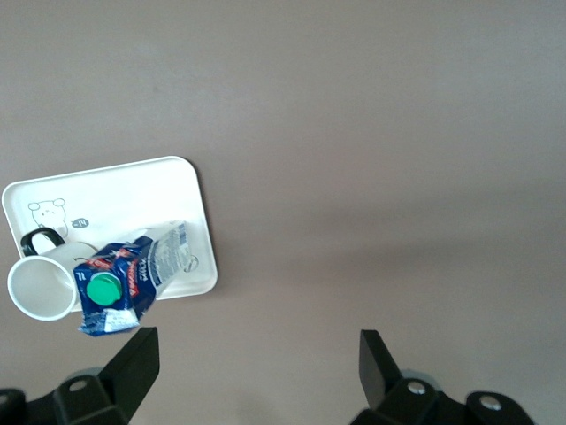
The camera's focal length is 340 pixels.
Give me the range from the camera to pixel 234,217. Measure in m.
0.530
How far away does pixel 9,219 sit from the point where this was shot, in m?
0.527
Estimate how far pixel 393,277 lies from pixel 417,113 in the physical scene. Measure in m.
0.252
